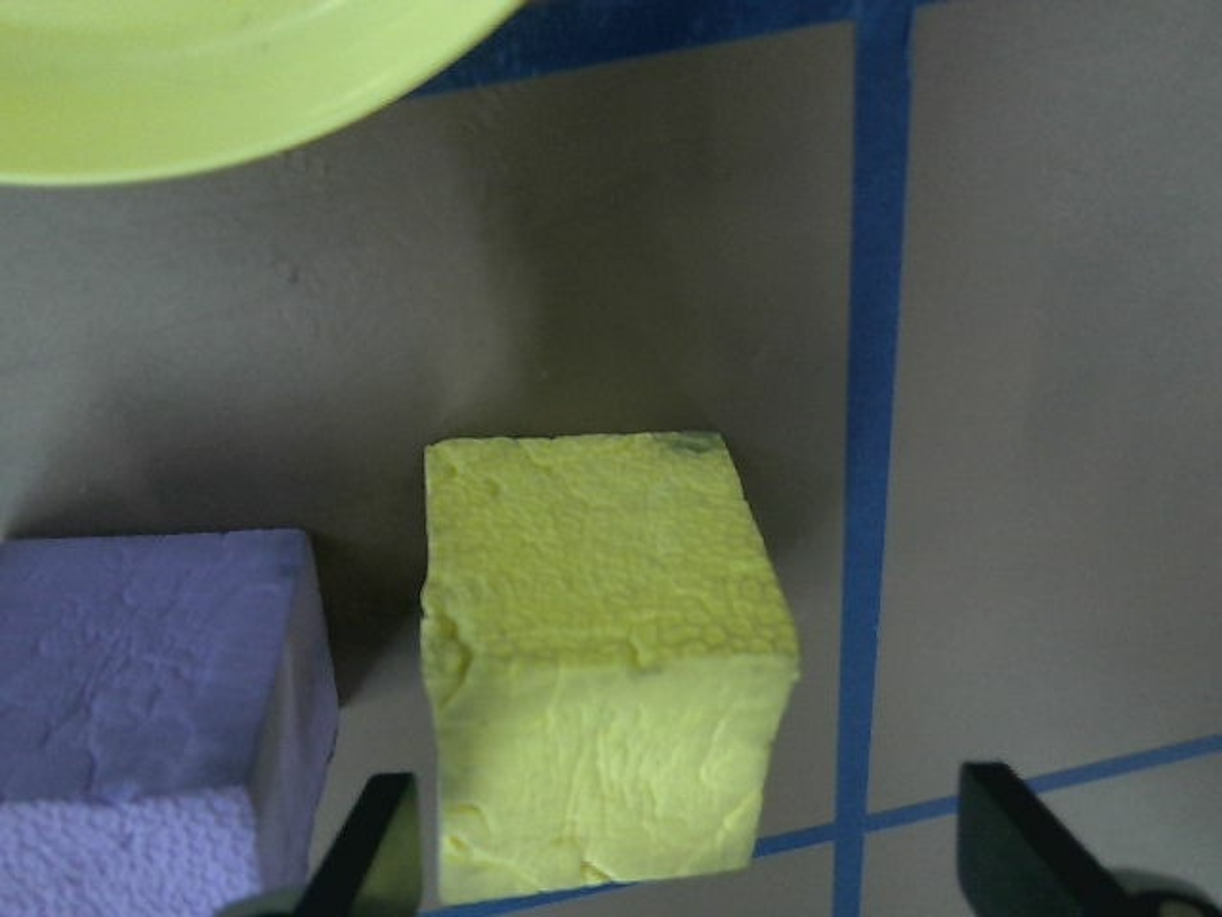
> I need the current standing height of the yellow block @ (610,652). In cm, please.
About 6.1 centimeters.
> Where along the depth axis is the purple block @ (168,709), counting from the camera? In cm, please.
About 14.1 centimeters.
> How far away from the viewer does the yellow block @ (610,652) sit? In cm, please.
About 13.3 centimeters.
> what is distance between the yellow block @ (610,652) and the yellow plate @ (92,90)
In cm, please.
About 10.8 centimeters.
